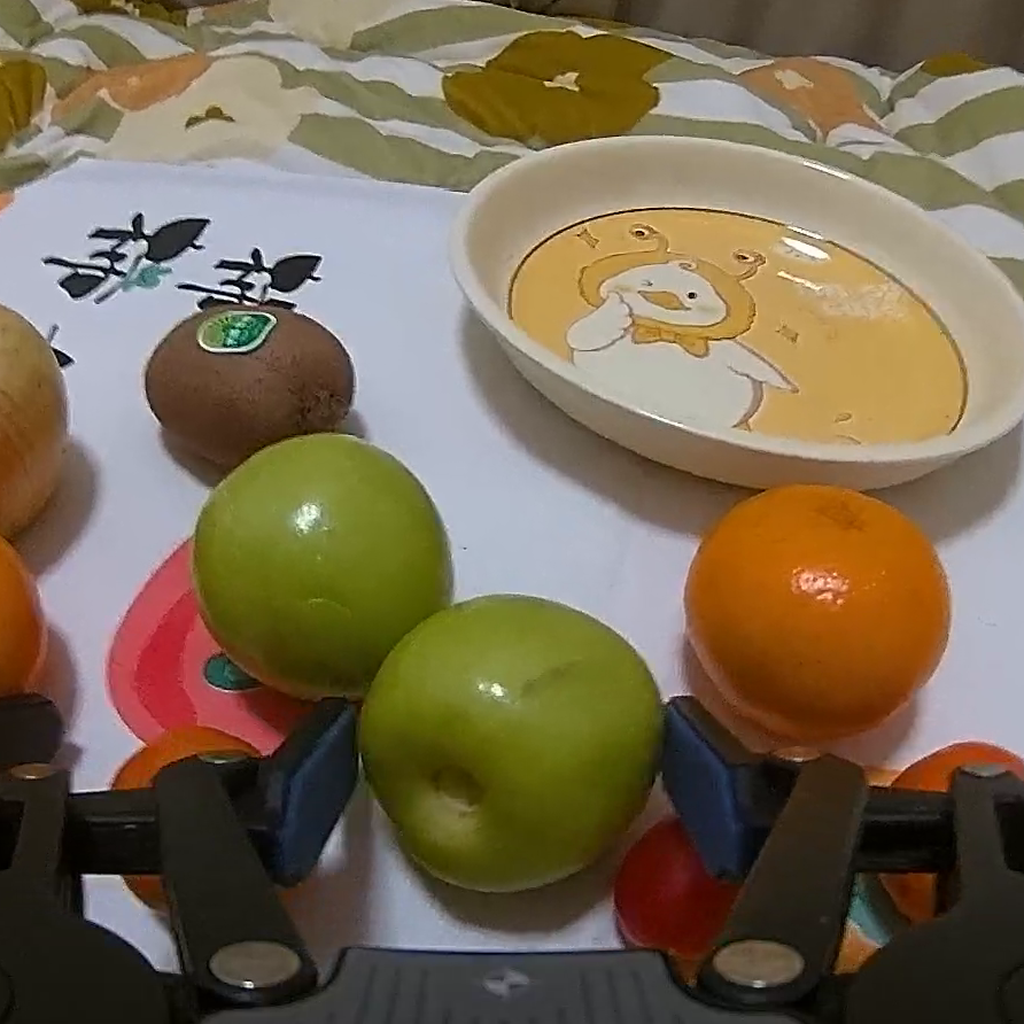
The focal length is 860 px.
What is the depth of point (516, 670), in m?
0.126
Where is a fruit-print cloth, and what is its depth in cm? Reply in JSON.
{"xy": [21, 74], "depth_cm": 93.0}
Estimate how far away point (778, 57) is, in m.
1.073
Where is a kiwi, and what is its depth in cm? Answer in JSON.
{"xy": [245, 379], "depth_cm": 21.3}
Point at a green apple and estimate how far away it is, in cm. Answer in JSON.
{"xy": [512, 727], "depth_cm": 12.1}
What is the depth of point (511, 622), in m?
0.137
